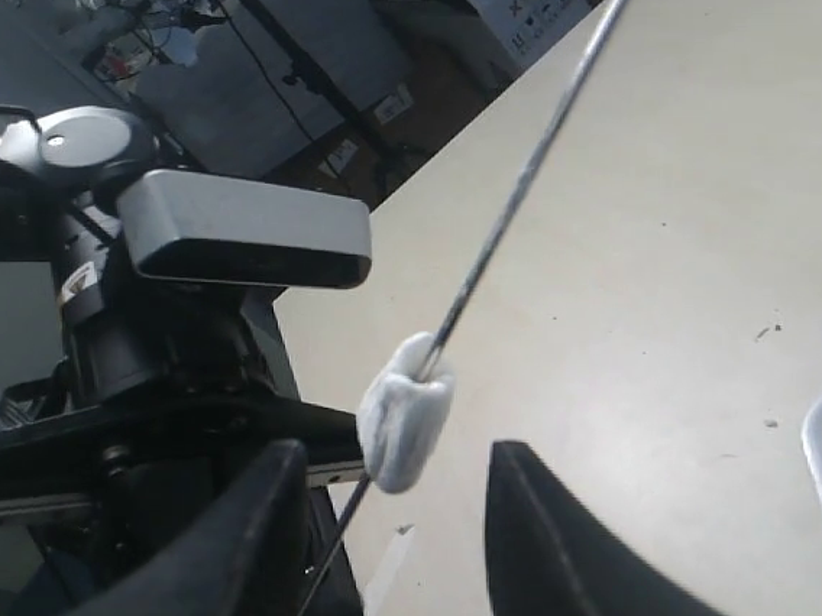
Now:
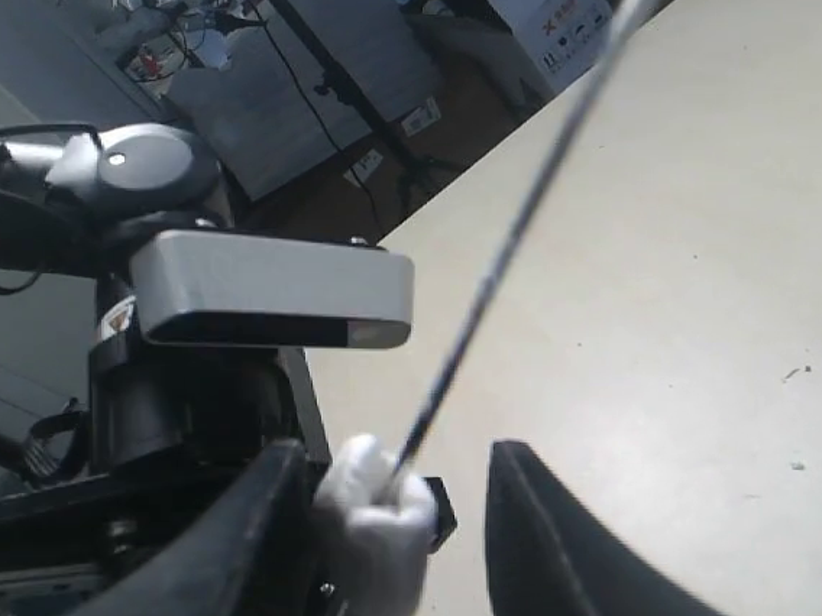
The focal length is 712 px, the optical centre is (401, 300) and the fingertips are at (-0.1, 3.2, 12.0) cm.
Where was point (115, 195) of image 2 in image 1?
[60, 172]
